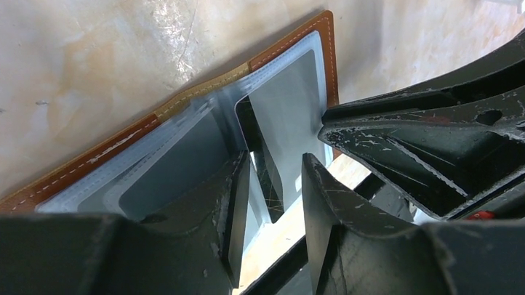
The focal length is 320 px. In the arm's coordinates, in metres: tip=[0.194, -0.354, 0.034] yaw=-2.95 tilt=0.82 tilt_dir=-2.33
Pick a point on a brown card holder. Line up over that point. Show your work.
Brown card holder: at (20, 202)
Spot straight below the gripper: (261, 154)
Offset right in the picture ≈ -0.092 m
Offset up in the picture ≈ 0.014 m (measured in the arm's xy plane; from this camera angle, the point appears below the landing spot)
Picture right, in the arm's axes = (cos(yaw), sin(yaw)) = (cos(-2.95), sin(-2.95)) = (-0.982, -0.190)
Picture up, in the arm's axes = (-sin(yaw), cos(yaw)) = (0.190, -0.982)
Move = offset right × picture right + offset up × picture up = -0.092 × (-0.982, -0.190) + 0.014 × (0.190, -0.982) = (0.093, 0.004) m
New position = tip + move = (0.194, -0.354) + (0.093, 0.004) = (0.287, -0.350) m
Length of the move = √(0.093² + 0.004²) = 0.093 m
Lined up before moving (within 0.02 m)? 0.093 ≥ 0.02, so no
